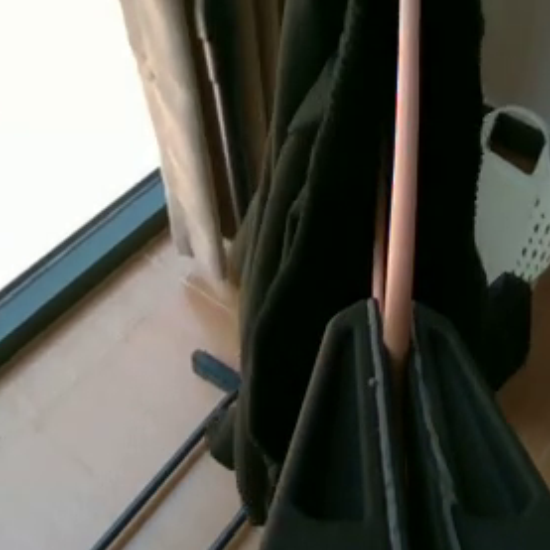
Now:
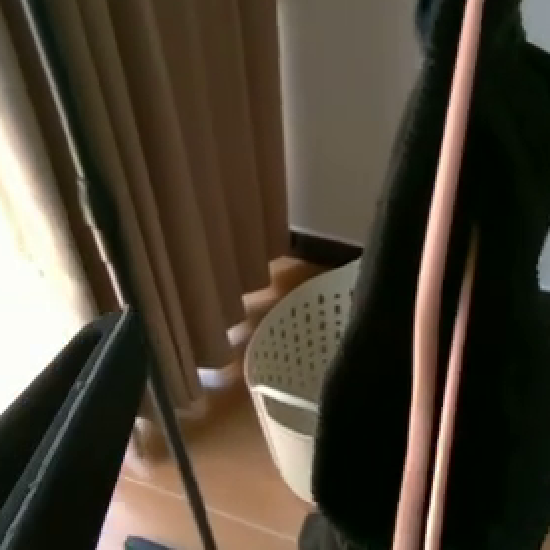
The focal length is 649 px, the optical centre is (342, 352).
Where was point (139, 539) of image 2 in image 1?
[206, 354]
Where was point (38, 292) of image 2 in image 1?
[145, 92]
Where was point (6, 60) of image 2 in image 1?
out of view
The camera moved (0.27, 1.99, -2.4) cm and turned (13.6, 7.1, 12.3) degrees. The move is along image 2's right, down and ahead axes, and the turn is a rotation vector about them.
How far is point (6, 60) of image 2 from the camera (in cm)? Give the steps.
Match in image 1: out of view, so can't triangulate
Depth by eye: about 89.8 cm
